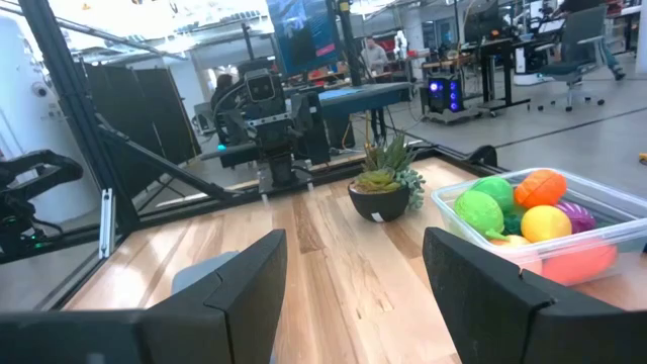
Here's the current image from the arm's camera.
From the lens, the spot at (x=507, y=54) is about 4.354 m away.
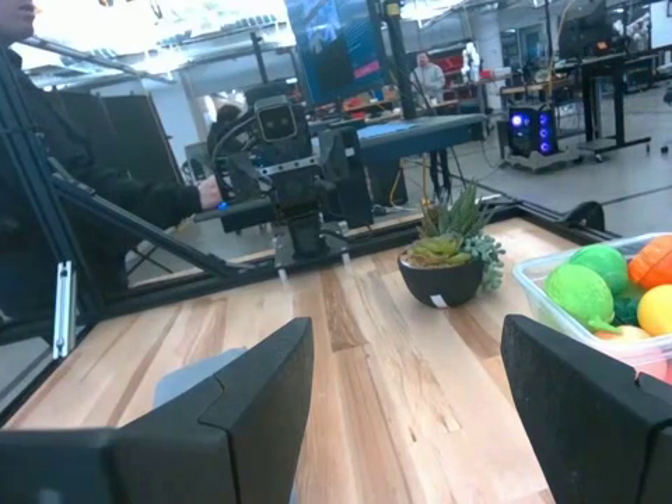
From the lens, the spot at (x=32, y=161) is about 0.683 m away.
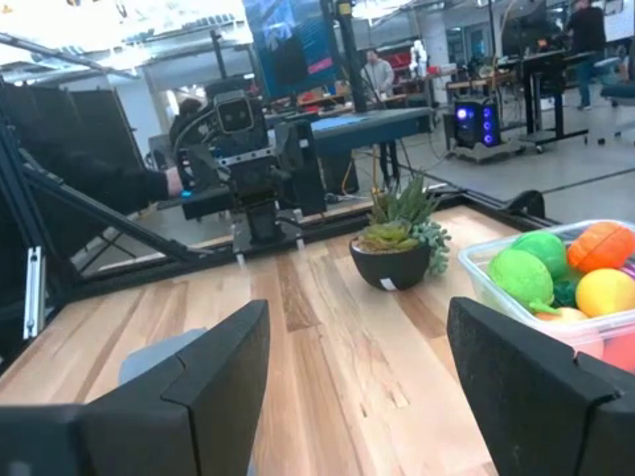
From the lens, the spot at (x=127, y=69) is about 4.505 m away.
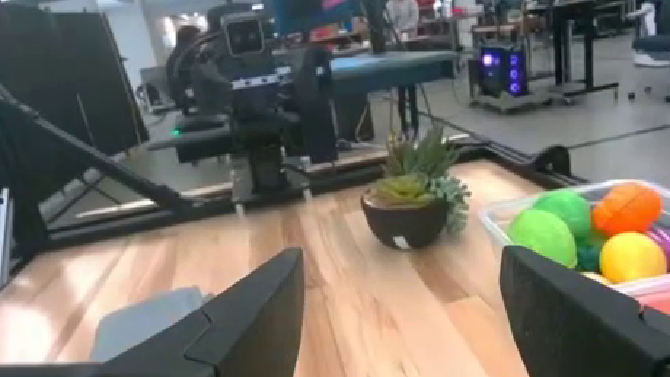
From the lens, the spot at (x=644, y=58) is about 4.418 m away.
